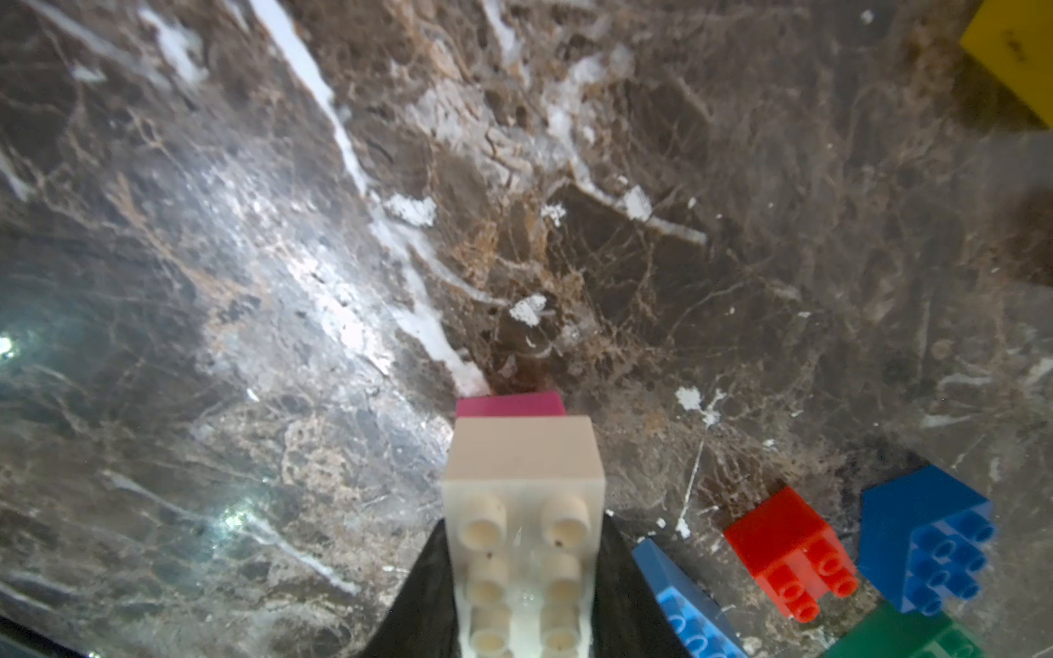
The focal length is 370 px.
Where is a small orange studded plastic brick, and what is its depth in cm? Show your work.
Position in the image: (787, 546)
Endpoints: (757, 583), (832, 530)
Span in the image = √((832 − 757)² + (583 − 530)²) = 92 px
Real span ≈ 3.1 cm
Depth = focal length × real span ÷ span in the image = 370 × 3.1 ÷ 92 = 12.5 cm
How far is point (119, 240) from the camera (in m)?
0.086
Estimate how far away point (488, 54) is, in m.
0.084
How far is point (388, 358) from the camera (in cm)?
10.5
